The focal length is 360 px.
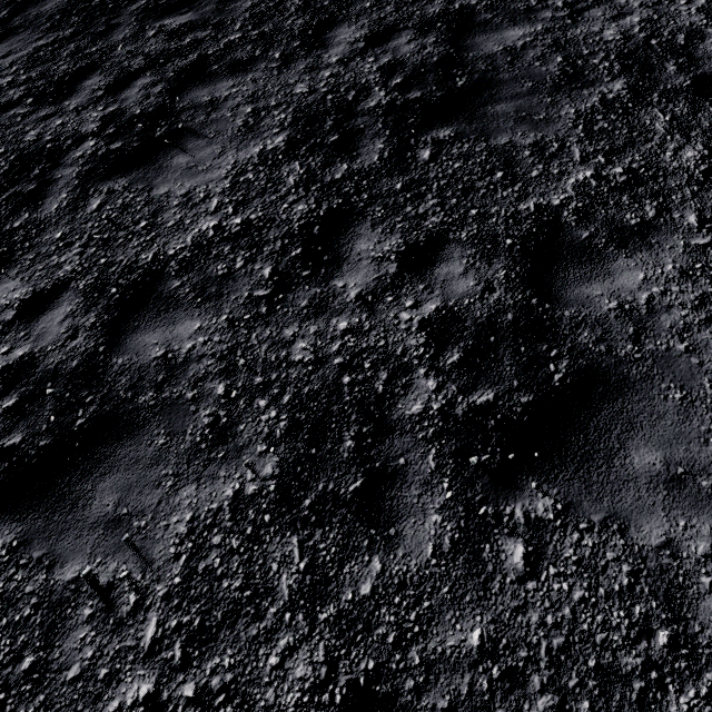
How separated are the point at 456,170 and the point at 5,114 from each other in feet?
23.7

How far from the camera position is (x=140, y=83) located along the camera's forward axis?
5598mm

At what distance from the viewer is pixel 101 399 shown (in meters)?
3.29

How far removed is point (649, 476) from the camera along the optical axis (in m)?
2.53

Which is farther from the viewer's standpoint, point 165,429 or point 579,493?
point 165,429

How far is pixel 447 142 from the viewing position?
4223mm

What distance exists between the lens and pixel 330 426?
2.94 meters

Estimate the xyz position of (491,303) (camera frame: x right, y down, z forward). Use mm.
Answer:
(1240, -485, 3266)

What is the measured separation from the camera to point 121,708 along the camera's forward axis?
2.30m

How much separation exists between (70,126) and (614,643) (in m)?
8.43

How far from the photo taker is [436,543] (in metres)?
2.50

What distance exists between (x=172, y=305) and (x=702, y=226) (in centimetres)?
521

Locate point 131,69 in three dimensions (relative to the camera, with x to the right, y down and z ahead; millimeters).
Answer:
(-3665, -4684, 5820)

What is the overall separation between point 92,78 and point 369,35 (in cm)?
457

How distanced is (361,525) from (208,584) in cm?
116

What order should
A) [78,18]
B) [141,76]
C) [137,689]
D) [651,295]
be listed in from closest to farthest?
[137,689]
[651,295]
[141,76]
[78,18]

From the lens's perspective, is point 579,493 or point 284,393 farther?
point 284,393

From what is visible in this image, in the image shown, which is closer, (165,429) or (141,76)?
(165,429)

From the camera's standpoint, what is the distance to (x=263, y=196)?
4.20 metres

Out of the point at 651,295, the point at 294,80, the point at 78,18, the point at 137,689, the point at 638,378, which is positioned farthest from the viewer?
the point at 78,18

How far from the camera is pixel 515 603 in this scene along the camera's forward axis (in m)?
2.30

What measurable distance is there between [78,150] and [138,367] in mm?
3928

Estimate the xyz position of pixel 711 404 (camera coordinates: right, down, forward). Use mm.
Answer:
(2679, 365, 2684)
